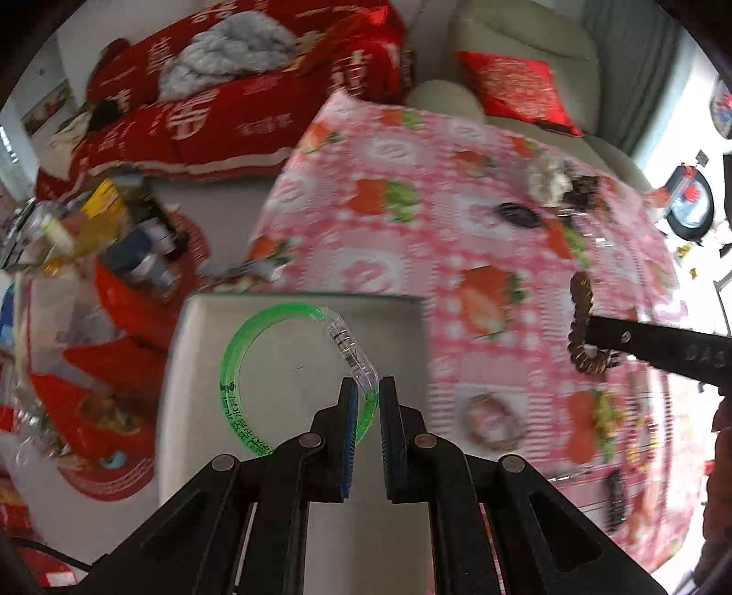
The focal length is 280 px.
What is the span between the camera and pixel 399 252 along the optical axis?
287 mm

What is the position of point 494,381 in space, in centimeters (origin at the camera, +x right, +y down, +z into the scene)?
(11.1, 6.0, 22.9)

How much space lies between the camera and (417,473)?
0.07m

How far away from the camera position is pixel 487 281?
0.27 m

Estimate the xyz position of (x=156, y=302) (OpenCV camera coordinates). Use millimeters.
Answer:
(-395, -19, 415)

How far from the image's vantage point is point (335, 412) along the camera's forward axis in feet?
0.30

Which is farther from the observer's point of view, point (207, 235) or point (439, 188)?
point (207, 235)

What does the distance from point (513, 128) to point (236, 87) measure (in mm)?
1051

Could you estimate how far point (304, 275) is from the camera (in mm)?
277

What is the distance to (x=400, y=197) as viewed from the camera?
1.073 ft

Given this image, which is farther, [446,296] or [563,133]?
[563,133]

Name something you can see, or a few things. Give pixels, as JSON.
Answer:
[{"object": "tray", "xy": [300, 381]}]

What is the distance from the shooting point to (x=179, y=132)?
83.1cm

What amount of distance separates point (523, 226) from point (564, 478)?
0.973ft

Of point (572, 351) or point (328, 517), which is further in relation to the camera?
point (328, 517)

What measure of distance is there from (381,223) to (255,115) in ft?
3.04

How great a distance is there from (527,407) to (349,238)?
0.25 metres

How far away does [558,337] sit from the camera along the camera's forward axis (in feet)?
0.81
